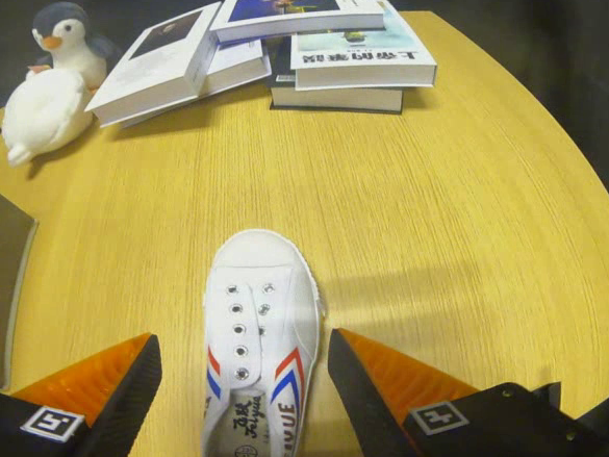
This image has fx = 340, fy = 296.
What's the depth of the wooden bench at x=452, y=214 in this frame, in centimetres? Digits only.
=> 31.1
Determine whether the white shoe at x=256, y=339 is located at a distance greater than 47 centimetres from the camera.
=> no
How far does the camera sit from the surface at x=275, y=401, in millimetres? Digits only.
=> 193
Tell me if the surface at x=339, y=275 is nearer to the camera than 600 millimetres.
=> yes
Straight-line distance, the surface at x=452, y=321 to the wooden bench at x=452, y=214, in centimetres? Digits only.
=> 11.5
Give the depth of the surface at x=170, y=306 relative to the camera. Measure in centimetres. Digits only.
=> 29.4
